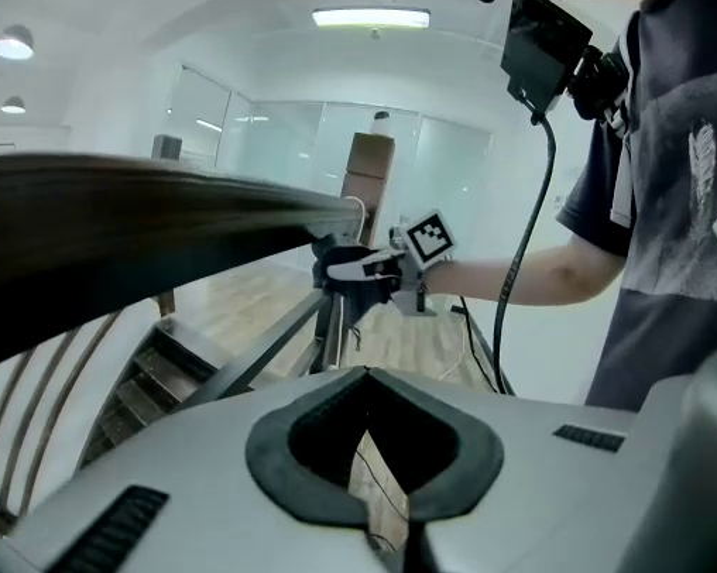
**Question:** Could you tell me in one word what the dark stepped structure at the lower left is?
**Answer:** Stairs

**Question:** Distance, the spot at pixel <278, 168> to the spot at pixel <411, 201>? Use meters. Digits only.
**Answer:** 1.85

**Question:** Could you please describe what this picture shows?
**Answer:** A wide-angle view from a gripper shows a person in a dark short-sleeved shirt reaching an arm with a marker-bearing device beside a dark beam, in a white room with glass panels, a wooden floor and stairs at the lower left.

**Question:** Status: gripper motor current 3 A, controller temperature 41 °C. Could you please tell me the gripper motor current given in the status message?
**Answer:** 3 A.

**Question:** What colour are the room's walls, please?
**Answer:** White.

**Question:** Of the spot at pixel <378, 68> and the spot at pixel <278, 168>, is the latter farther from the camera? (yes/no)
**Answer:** Yes

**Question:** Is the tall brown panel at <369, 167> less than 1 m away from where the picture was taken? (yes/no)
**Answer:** Yes

